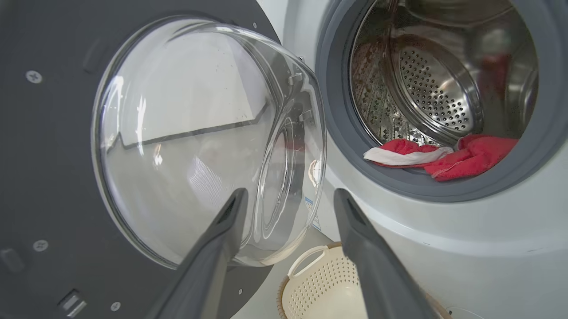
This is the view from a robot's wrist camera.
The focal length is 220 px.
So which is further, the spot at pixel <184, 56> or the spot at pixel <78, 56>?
The spot at pixel <184, 56>.
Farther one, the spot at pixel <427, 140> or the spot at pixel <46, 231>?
The spot at pixel <427, 140>.
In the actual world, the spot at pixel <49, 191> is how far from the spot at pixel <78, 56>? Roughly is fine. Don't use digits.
Ten centimetres.
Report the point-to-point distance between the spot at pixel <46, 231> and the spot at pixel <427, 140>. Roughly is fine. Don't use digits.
Seventy-one centimetres.
